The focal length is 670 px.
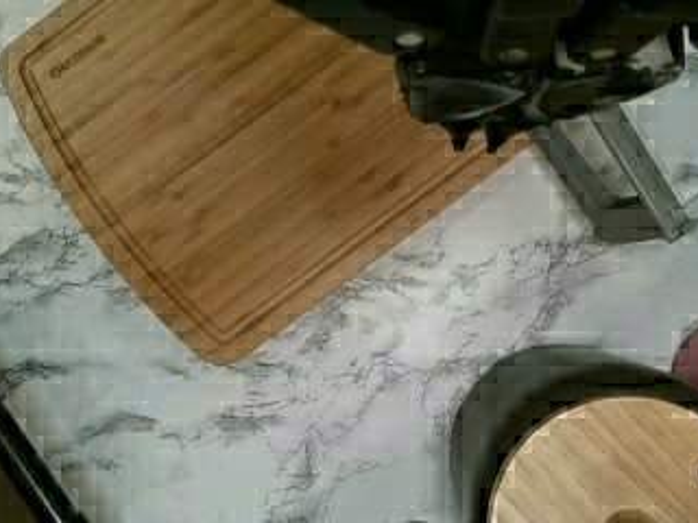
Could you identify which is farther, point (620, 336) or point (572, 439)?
point (620, 336)

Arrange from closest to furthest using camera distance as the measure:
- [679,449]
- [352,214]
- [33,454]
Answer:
[679,449] → [33,454] → [352,214]

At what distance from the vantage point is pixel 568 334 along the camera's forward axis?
502 mm

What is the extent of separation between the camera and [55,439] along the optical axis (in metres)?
0.522

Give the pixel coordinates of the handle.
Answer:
[611,179]

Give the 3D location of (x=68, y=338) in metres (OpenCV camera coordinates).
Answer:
(-0.215, 0.059, 0.523)

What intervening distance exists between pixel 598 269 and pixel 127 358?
36.4 cm

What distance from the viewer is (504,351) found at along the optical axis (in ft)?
1.655

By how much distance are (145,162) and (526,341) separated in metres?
0.315

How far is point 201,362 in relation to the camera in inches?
20.38

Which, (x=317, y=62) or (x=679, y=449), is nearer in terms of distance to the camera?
(x=679, y=449)

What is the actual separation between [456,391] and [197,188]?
0.807ft

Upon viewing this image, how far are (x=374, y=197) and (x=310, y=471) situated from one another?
213 mm

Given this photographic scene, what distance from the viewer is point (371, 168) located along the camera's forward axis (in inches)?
19.46

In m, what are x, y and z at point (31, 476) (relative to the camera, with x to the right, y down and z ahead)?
(-0.196, 0.133, 0.421)

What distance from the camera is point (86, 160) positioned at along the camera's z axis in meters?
0.506

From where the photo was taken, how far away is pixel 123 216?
1.651 feet

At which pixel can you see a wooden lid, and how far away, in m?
(618, 456), 0.329 m

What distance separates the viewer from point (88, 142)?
506 mm
